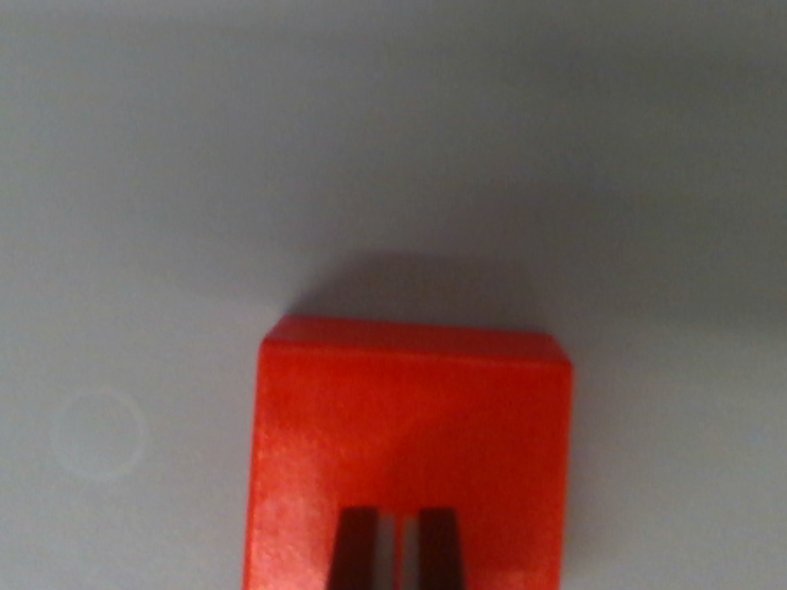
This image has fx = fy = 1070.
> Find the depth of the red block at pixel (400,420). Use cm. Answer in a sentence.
Along the camera's viewing axis, the red block at pixel (400,420) is 15.0 cm out.
